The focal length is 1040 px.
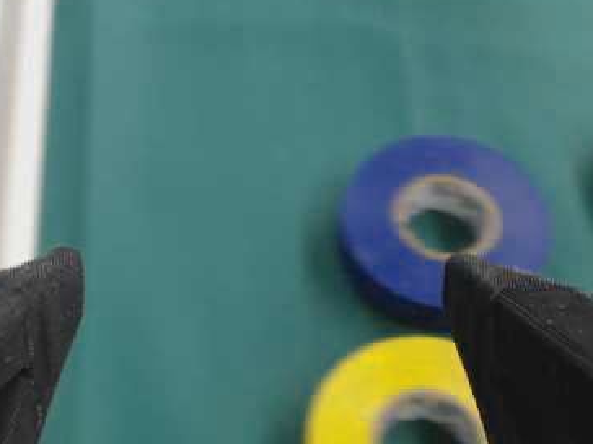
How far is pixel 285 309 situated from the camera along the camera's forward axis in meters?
0.367

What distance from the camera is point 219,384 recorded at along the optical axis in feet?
1.144

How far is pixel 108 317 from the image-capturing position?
0.359 m

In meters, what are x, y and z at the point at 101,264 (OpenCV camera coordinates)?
(-0.070, 0.015, 0.371)

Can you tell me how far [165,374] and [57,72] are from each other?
142 mm

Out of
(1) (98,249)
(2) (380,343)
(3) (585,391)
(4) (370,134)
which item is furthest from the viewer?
(4) (370,134)

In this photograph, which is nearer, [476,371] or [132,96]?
[476,371]

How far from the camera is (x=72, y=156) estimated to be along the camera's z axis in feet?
1.298

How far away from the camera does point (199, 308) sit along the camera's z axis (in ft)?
1.196

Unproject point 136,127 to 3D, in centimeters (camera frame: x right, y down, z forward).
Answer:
(-6.3, -3.7, 40.6)

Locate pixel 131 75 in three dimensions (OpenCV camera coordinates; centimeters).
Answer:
(-6.7, -6.0, 42.0)

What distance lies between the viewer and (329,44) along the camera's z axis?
43.8cm

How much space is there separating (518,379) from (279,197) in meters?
0.261

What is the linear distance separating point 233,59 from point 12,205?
0.133 m

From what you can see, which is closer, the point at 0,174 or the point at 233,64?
the point at 0,174

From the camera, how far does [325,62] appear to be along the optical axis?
0.433 meters

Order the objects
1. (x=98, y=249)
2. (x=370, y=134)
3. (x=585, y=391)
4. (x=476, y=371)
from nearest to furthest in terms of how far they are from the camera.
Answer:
(x=585, y=391), (x=476, y=371), (x=98, y=249), (x=370, y=134)

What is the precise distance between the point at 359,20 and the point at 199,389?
185 millimetres

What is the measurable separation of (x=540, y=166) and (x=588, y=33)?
79mm

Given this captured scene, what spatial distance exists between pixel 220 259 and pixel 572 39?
0.617 ft

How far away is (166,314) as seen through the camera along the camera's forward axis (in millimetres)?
362

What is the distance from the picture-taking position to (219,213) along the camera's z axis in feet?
1.270

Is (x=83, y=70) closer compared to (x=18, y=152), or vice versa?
(x=18, y=152)
